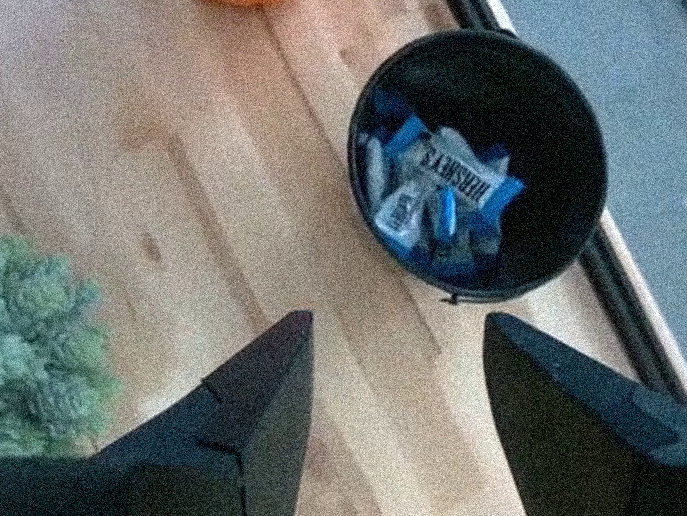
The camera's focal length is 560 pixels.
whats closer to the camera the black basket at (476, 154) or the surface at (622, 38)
The black basket at (476, 154) is closer.
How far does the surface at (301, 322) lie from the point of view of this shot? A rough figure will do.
Approximately 4 inches.
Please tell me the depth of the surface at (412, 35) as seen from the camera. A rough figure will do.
Close to 17 inches.
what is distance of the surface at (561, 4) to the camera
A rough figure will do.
54 inches from the camera.
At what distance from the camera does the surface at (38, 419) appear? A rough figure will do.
Looks like 11 inches.
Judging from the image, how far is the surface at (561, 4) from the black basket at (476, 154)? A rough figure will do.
Best guess: 49 inches.
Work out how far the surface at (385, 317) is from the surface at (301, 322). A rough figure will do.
That's roughly 12 inches.
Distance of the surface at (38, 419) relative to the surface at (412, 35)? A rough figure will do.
14 inches
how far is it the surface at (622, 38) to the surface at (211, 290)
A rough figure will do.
56 inches or so.
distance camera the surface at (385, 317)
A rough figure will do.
Maybe 16 inches.
